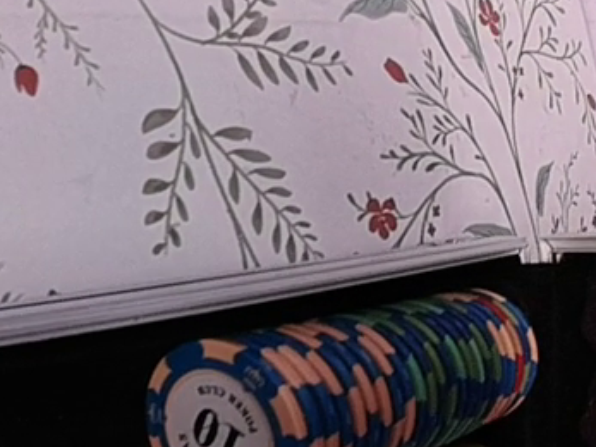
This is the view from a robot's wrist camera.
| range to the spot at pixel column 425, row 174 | 0.19 meters. |
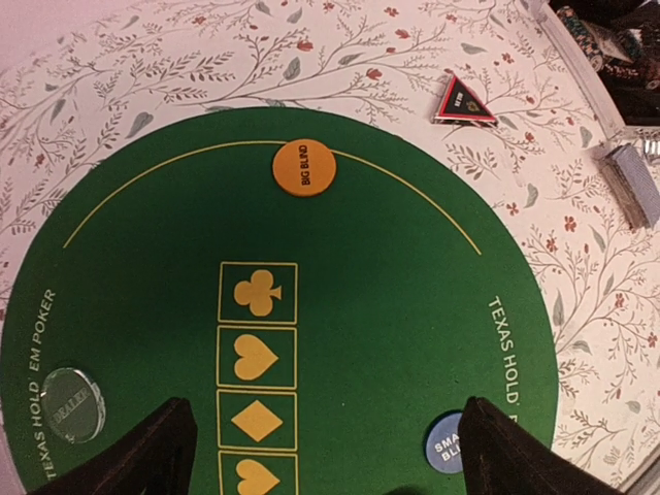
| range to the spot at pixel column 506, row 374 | 0.23 meters. |
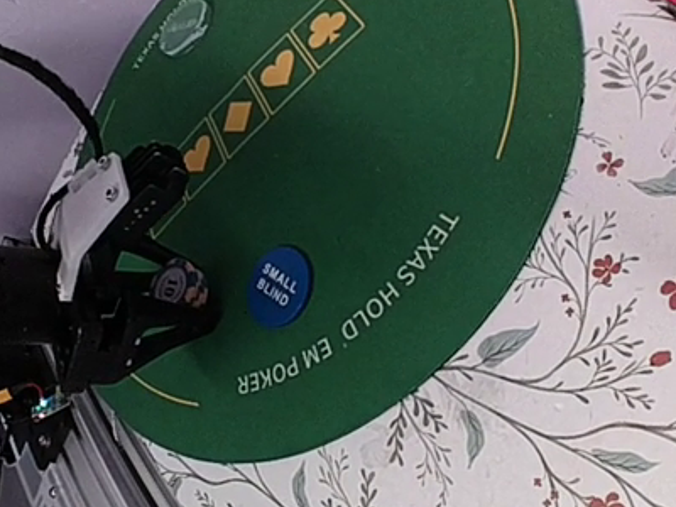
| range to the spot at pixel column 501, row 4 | 0.30 meters. |
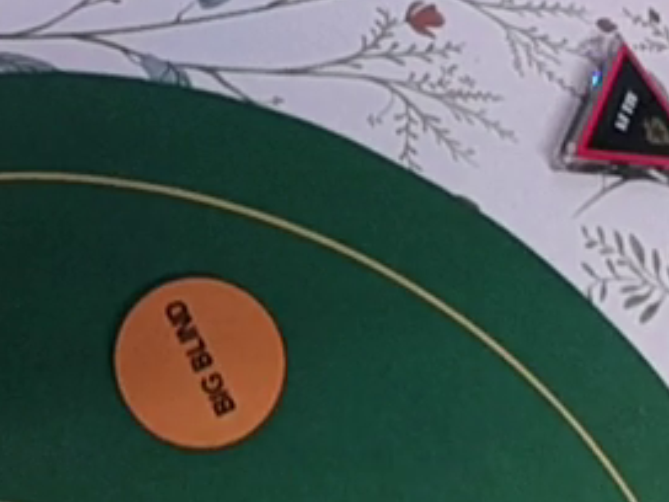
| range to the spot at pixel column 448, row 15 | 0.30 meters. |
